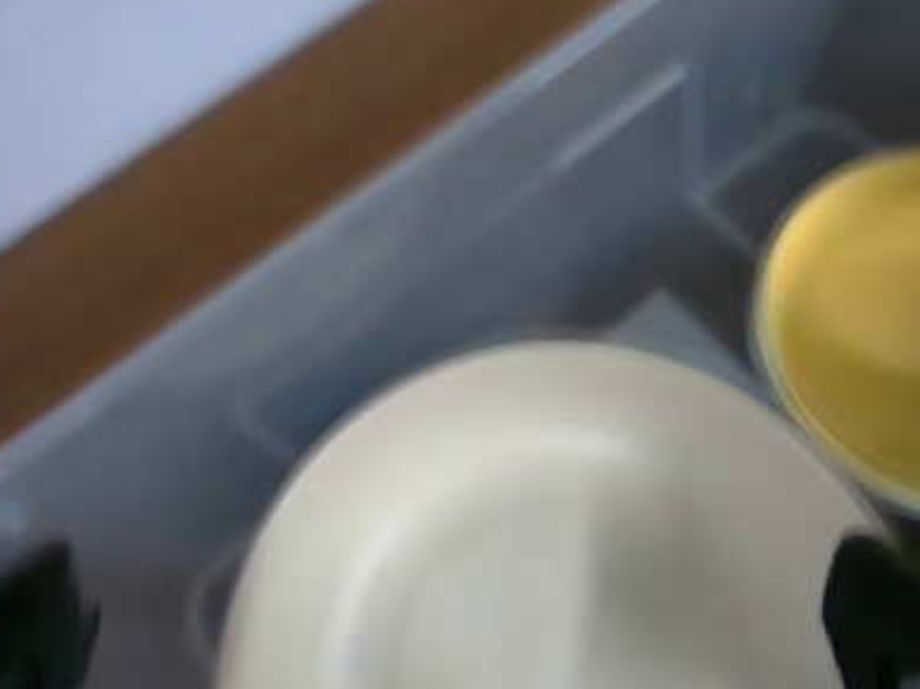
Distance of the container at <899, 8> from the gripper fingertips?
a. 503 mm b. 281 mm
b
